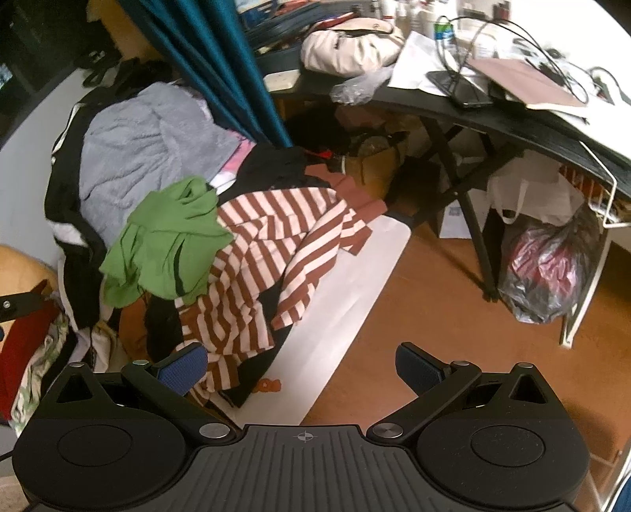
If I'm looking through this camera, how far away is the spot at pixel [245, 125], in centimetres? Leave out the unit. 62.6
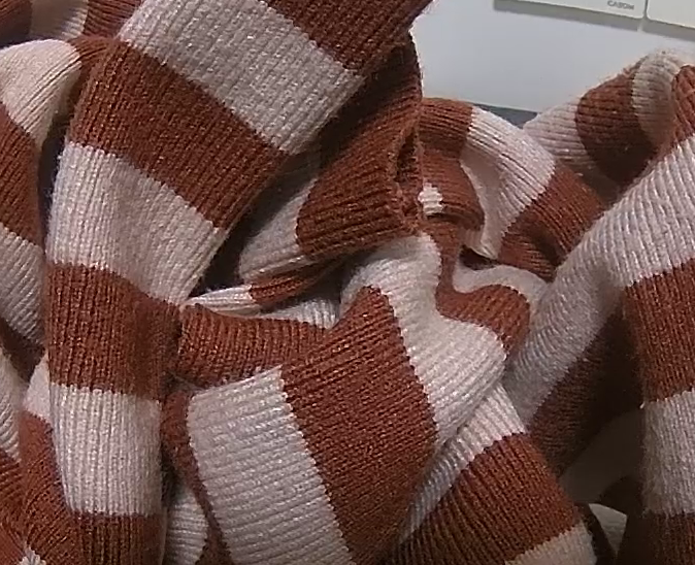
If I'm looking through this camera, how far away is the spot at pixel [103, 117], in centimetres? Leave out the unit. 8.8
